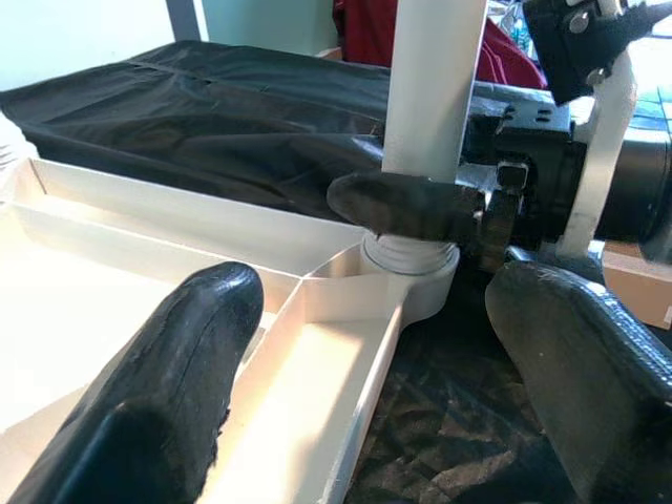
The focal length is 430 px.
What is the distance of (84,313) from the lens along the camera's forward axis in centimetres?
21.6

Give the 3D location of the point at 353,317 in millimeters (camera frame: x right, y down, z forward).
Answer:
(6, 33, 204)

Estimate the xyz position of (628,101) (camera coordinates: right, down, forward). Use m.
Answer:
(0.094, -0.048, 0.139)

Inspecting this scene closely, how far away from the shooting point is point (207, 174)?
313mm

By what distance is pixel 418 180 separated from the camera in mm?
168

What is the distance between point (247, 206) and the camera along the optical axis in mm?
235

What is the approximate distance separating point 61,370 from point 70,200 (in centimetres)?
13.2

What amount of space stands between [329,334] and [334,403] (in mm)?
35

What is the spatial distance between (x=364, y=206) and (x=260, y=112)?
0.29m

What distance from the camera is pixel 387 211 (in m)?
0.17

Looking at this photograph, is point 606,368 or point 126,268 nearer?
point 606,368

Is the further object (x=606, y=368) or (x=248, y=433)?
(x=248, y=433)

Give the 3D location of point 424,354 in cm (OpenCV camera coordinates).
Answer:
(4.0, 5.0, 20.5)

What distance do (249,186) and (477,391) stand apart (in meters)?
0.20

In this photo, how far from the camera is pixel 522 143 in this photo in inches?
6.19

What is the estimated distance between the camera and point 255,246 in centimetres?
24.3

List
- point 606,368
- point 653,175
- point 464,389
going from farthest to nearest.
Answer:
point 464,389
point 653,175
point 606,368

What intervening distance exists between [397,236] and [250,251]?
0.10 metres

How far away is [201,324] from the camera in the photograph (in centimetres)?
7.0

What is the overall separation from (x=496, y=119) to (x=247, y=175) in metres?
0.19

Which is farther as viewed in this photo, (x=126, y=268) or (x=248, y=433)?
(x=126, y=268)

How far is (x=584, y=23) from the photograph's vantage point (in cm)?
14.0

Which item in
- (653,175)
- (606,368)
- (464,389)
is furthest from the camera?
(464,389)
